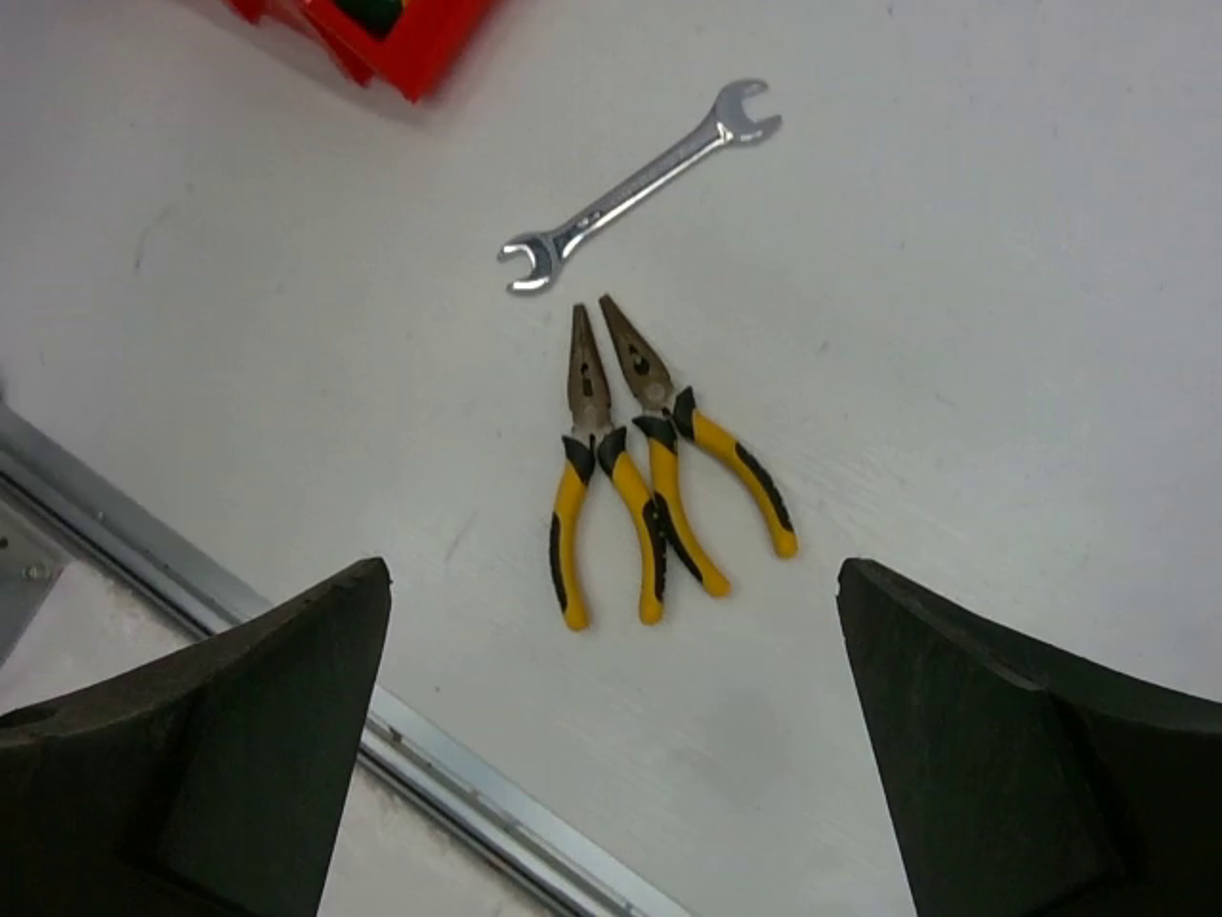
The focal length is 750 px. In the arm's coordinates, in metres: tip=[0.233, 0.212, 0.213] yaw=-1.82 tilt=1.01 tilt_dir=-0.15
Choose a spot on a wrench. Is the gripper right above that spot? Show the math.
Wrench: pixel (728, 125)
Going straight down, the gripper lands at: (688, 582)
Offset right in the picture ≈ 0.029 m
Offset up in the picture ≈ 0.236 m
Picture right, in the arm's axes = (cos(yaw), sin(yaw)) = (cos(-1.82), sin(-1.82)) = (-0.247, -0.969)
Picture up, in the arm's axes = (-sin(yaw), cos(yaw)) = (0.969, -0.247)
Move = offset right * picture right + offset up * picture up = 0.029 * (-0.247, -0.969) + 0.236 * (0.969, -0.247) = (0.222, -0.086) m
Target = tip + move = (0.233, 0.212) + (0.222, -0.086) = (0.455, 0.126) m
Length of the move = sqrt(0.222^2 + (-0.086)^2) = 0.238 m
Lined up (within 0.02 m)? 0.238 >= 0.02, so no
